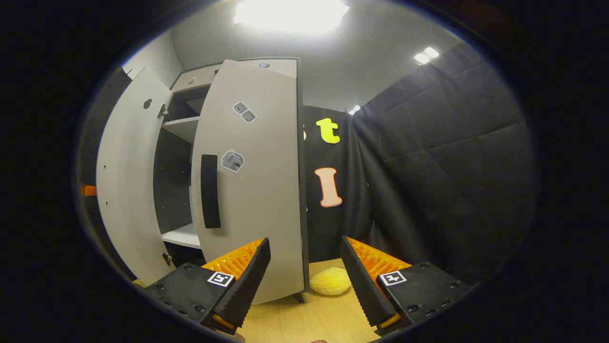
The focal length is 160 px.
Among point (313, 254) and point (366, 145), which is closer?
point (313, 254)

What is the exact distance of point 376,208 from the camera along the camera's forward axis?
98.1cm

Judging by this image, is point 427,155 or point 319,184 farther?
point 319,184

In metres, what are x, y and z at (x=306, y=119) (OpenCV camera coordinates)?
(0.010, -0.482, 1.101)

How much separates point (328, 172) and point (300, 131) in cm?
66.2

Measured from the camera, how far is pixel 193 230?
475 millimetres

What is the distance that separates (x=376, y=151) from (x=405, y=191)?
38.7cm

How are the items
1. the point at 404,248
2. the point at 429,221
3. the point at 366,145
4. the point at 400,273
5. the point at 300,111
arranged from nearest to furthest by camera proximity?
the point at 400,273 < the point at 300,111 < the point at 429,221 < the point at 404,248 < the point at 366,145

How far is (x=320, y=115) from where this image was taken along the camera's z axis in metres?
1.160

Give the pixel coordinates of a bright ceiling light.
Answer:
[290, 9]

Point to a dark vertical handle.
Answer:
[210,190]

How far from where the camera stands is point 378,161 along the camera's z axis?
97.4 centimetres

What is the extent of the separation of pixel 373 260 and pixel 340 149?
1090mm

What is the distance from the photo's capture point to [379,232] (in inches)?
36.84

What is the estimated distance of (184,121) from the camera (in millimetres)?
397

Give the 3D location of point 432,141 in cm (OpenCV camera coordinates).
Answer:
(66.4, -20.0, 56.8)

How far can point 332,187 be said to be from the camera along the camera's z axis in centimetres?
102.0

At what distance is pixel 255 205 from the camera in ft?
1.127

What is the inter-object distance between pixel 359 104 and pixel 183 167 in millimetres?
1476
